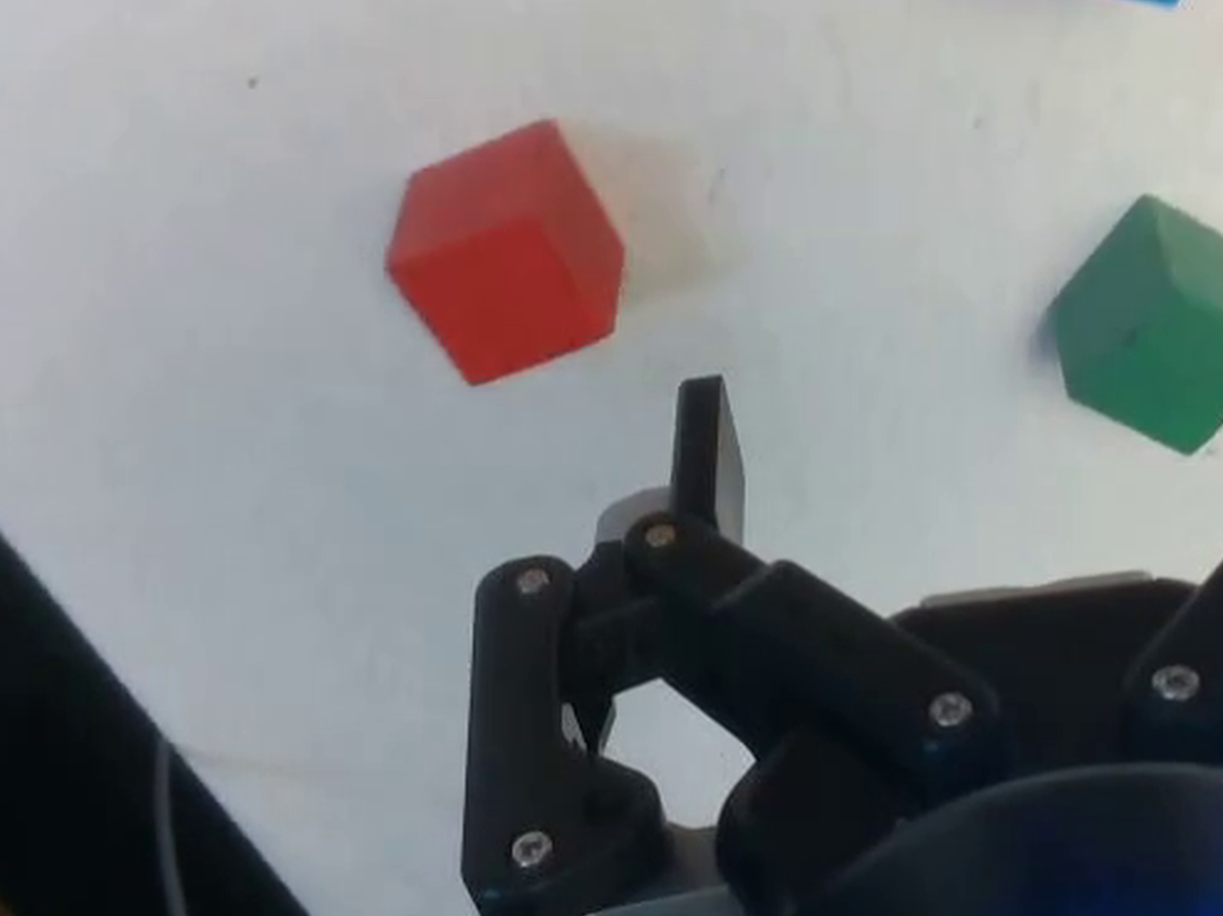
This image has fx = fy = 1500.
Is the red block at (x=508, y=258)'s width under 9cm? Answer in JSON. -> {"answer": true}
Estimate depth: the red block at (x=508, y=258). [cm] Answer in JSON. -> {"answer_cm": 42.7}
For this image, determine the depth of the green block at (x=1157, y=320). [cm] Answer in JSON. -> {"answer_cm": 44.0}
